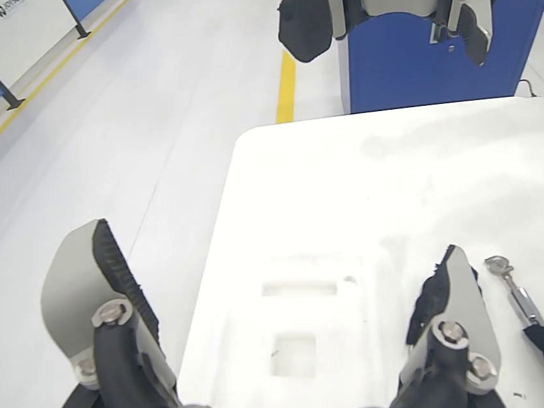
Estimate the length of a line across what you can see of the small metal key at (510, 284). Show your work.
Actual size ≈ 9.5 cm
Opposite edges: (492, 256), (537, 324)
Size in the image = √((537 - 492)² + (324 - 256)²) = 82 px
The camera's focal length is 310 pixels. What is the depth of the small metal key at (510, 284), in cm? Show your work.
Distance from the camera = focal length × actual size / size in the image = 310 × 9.5 / 82 = 35.9 cm
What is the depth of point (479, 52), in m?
0.193
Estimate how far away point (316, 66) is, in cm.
195.7
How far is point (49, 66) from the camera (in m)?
2.958
